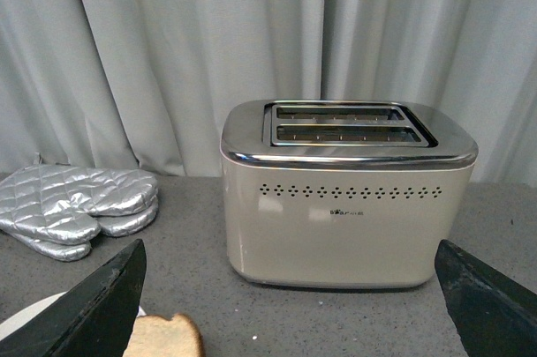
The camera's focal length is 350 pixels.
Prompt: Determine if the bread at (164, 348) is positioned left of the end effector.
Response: Yes

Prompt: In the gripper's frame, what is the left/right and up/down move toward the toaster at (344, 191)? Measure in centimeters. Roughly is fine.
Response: right 7, then down 11

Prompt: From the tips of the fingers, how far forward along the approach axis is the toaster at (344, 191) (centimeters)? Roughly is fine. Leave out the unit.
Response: 20

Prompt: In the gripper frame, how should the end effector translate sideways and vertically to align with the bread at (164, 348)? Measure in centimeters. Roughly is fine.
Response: left 9, then down 24

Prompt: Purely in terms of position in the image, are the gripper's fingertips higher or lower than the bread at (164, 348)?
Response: Higher

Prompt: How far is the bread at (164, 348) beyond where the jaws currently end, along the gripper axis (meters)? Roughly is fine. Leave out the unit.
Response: 0.12

